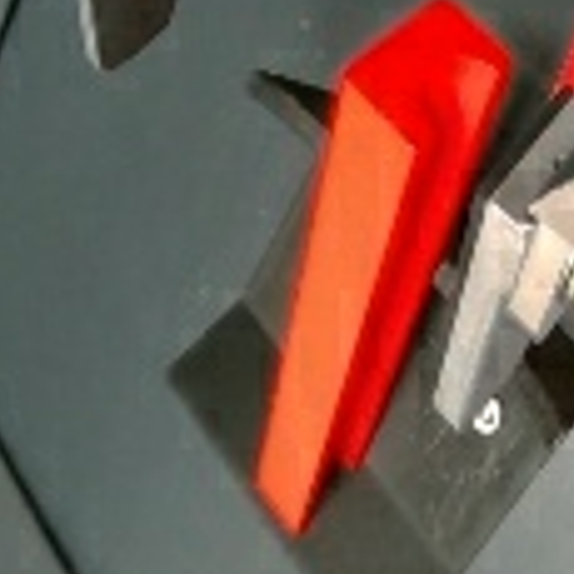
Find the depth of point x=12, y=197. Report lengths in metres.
approximately 0.397 metres
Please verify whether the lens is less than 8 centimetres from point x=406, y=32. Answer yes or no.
no
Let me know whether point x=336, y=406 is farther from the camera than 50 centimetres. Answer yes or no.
no
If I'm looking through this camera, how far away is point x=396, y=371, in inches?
approximately 10.6 inches
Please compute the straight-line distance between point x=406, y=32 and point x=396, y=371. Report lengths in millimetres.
approximately 109 millimetres
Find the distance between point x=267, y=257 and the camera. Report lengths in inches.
approximately 12.5 inches
